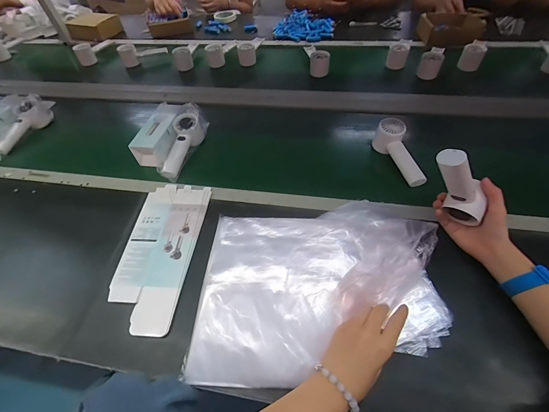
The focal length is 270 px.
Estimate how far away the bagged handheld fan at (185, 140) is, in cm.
63.5
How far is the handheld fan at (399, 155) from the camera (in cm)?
58.0
